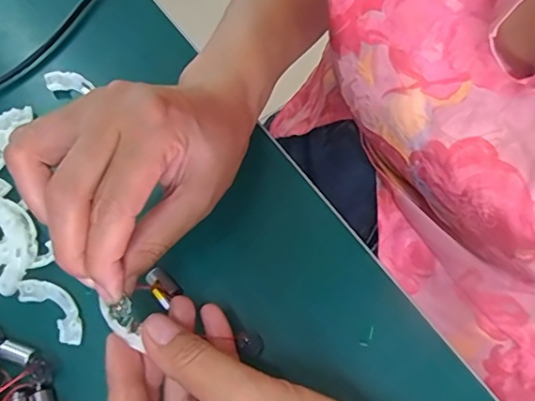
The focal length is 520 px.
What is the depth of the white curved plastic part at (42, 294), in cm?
30.5
